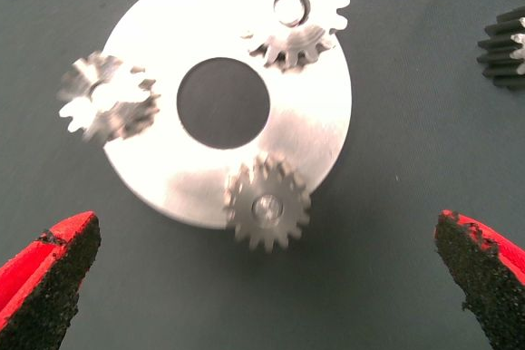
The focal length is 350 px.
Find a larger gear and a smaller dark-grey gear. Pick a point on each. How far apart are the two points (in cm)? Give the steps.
Larger gear: pixel (298, 6), depth ≈ 15.5 cm
Smaller dark-grey gear: pixel (507, 46), depth ≈ 17.1 cm
Difference across the image ≈ 10.7 cm
Depth difference = 17.1 - 15.5 = 1.6 cm
Distance = √(difference across the image² + depth difference²) = √(10.7² + 1.6²) = 10.8 cm
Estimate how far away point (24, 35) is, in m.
0.189
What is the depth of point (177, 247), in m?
0.205
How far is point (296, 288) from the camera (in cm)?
20.8
